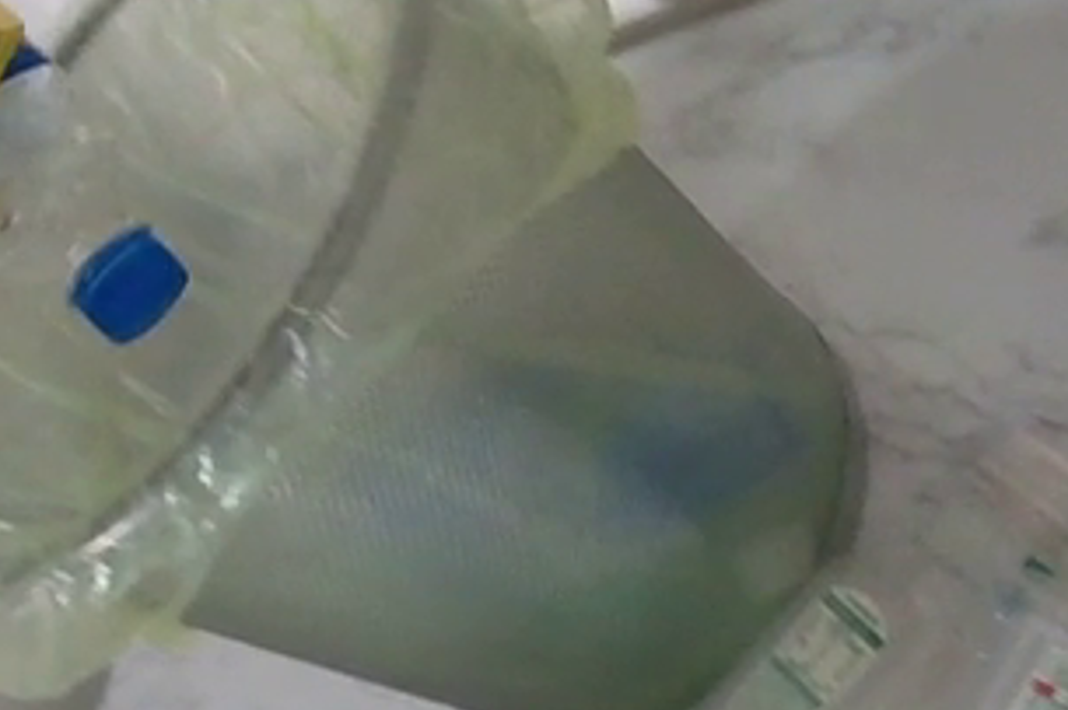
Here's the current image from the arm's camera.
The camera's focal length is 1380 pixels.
Question: answer left or right: which way must the blue cap at (131, 281) move to be horizontally centred in the image? Return JSON.
Answer: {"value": "right"}

Question: Is the blue cap at (131, 281) wider than what fits between fingers that open to 4 centimeters? Return JSON.
Answer: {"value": false}

